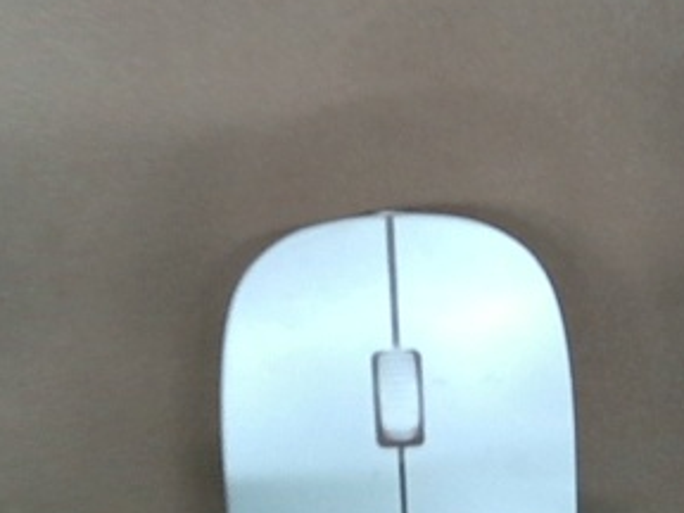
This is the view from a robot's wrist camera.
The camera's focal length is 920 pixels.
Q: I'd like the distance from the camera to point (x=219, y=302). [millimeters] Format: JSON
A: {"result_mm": 161}
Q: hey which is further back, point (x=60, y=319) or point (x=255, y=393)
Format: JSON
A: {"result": "point (x=60, y=319)"}
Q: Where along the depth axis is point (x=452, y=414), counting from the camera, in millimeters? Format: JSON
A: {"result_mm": 137}
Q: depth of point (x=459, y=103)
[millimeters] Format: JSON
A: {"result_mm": 151}
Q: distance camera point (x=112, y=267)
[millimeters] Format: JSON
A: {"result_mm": 161}
